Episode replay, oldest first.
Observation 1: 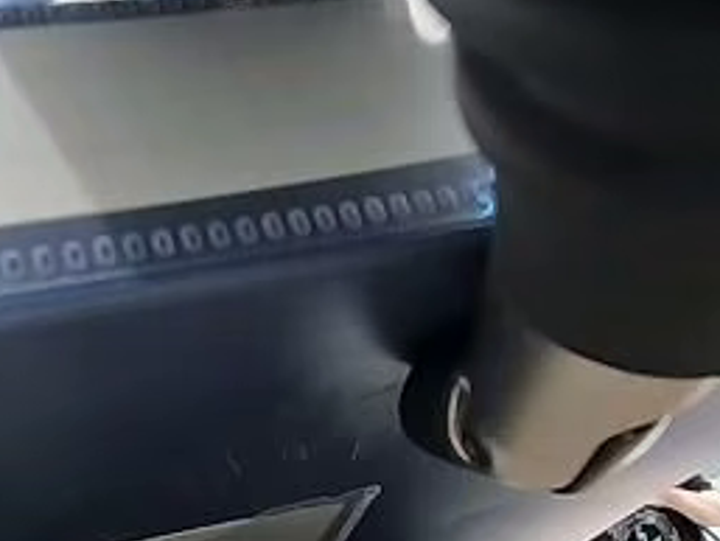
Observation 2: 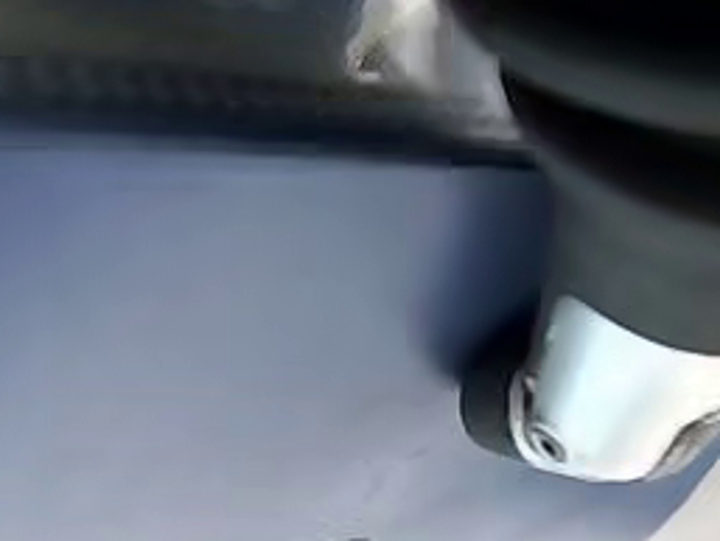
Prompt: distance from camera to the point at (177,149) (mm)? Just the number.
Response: 78

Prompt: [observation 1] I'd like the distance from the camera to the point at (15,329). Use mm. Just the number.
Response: 74

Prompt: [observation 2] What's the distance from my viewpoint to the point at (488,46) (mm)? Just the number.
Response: 85

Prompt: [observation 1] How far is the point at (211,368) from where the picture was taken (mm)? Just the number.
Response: 100

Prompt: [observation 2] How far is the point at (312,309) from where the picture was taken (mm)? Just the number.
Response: 102

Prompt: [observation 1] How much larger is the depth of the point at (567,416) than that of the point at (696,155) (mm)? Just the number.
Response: 23

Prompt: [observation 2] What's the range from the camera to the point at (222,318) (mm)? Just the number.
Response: 95

